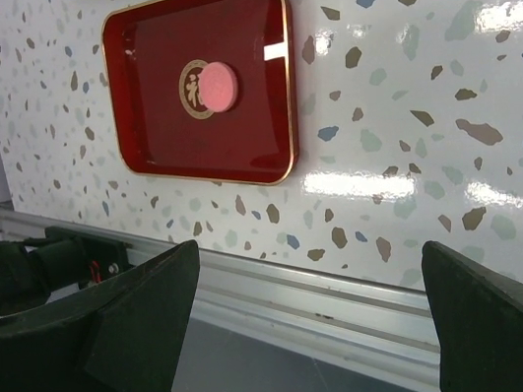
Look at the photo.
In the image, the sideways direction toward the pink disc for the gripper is left.
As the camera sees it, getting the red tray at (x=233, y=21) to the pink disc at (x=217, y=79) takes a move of 2 cm to the left, 5 cm down and 2 cm forward.
